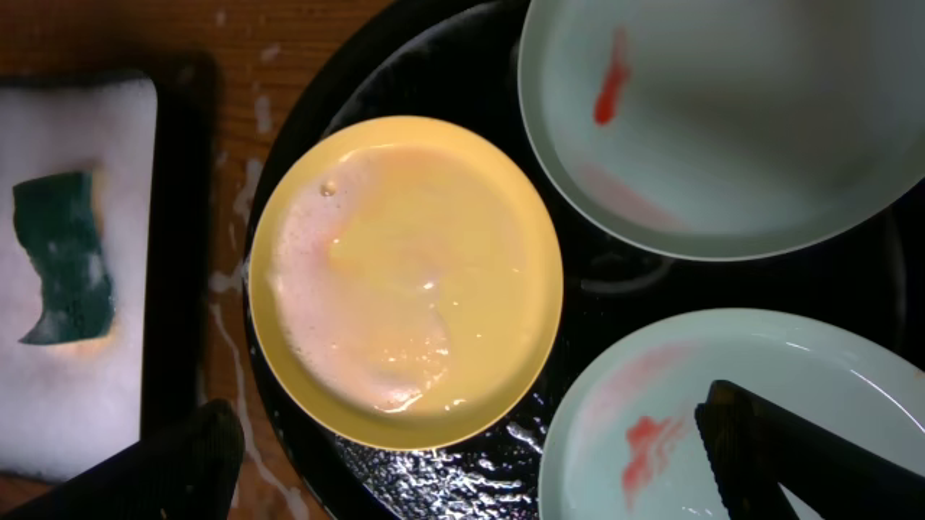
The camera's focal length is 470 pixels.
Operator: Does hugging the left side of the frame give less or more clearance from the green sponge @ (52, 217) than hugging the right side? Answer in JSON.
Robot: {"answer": "less"}
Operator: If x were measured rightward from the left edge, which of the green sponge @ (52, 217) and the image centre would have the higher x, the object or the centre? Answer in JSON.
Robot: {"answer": "the centre"}
